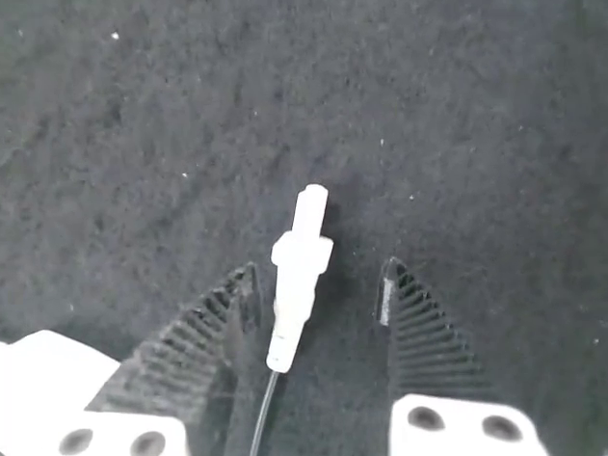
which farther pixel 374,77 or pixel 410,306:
Pixel 374,77.
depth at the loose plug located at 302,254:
12 cm.
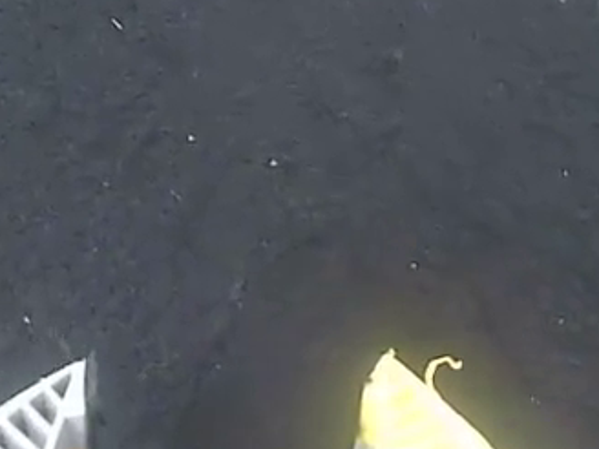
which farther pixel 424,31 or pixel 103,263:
Pixel 424,31.
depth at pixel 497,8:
28 cm.
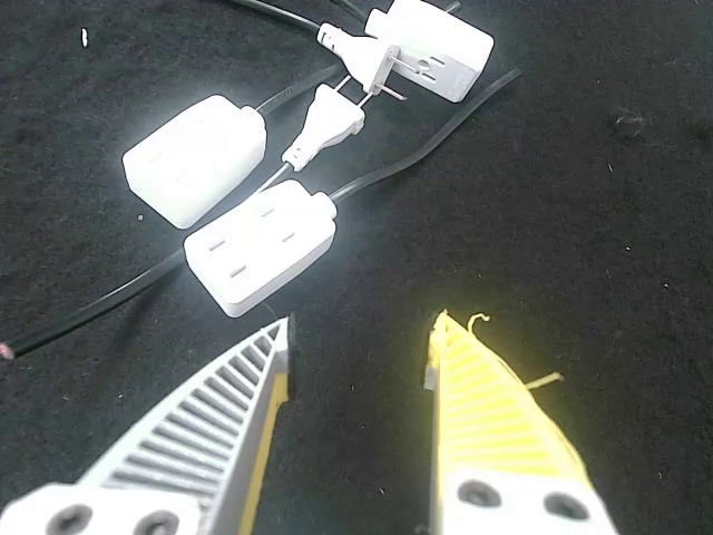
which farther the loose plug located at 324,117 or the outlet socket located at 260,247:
The loose plug.
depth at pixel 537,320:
21 cm.
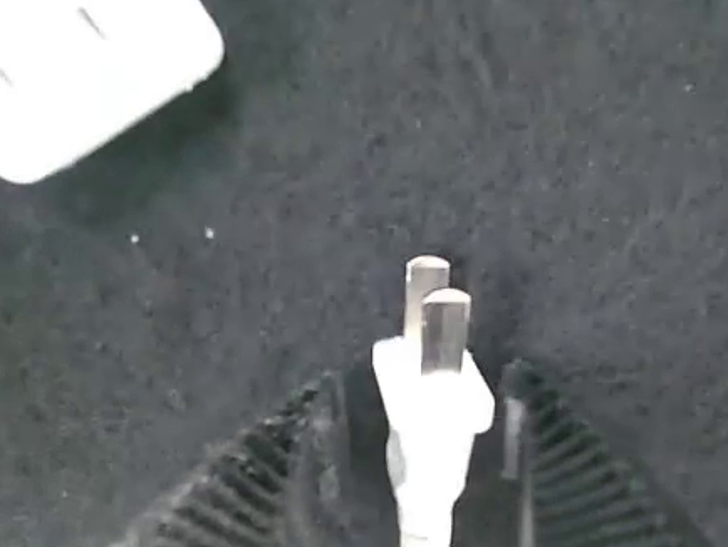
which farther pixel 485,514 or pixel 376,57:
Pixel 485,514.
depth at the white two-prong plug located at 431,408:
11 cm.
